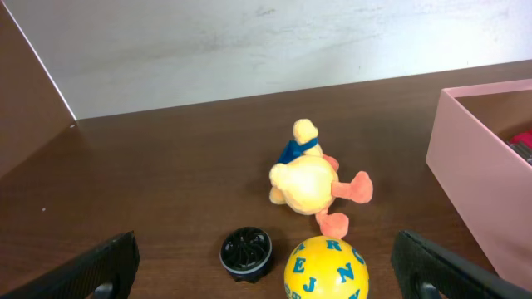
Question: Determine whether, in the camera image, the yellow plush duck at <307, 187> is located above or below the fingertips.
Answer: above

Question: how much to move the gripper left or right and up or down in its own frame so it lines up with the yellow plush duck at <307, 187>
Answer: 1.7 inches to the right, then 3.5 inches down

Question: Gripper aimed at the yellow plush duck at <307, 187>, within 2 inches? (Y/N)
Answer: N

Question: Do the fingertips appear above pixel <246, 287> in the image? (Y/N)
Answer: Y

